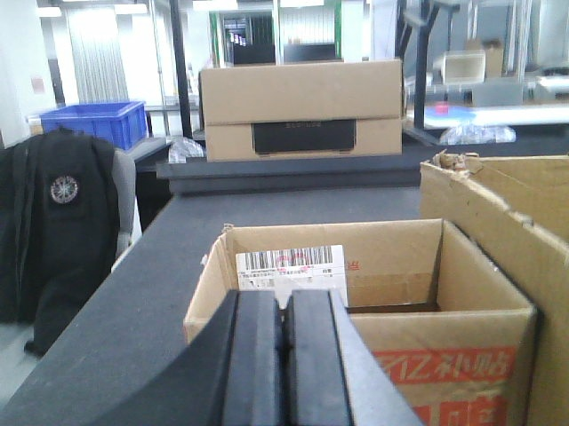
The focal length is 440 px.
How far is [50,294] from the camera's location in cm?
111.9

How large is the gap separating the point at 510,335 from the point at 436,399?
0.190ft

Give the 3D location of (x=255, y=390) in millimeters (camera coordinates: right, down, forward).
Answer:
(-3, 30, 66)

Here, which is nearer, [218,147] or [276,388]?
[276,388]

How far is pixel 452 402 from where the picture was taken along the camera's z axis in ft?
0.867

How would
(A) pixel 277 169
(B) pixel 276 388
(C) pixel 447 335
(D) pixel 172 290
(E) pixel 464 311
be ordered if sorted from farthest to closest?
1. (A) pixel 277 169
2. (D) pixel 172 290
3. (E) pixel 464 311
4. (C) pixel 447 335
5. (B) pixel 276 388

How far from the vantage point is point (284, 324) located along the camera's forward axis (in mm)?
88

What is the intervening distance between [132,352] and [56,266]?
0.766m

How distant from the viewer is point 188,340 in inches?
10.34

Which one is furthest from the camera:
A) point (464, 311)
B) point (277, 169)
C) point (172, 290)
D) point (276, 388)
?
point (277, 169)

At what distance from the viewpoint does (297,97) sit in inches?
40.59

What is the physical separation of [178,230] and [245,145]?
0.307 metres

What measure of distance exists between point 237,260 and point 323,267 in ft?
0.246

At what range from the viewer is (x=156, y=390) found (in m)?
0.068

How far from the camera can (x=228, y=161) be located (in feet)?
3.405

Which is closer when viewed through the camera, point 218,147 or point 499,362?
point 499,362

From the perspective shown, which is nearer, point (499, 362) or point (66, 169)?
point (499, 362)

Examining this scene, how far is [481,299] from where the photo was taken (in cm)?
31.5

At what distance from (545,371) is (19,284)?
1.211 m

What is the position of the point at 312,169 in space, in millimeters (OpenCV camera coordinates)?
(92, -58, 1036)

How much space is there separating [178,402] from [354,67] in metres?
1.010

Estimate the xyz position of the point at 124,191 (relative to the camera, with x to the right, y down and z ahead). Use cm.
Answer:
(-40.7, -0.6, 120.6)

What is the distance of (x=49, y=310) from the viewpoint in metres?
1.110
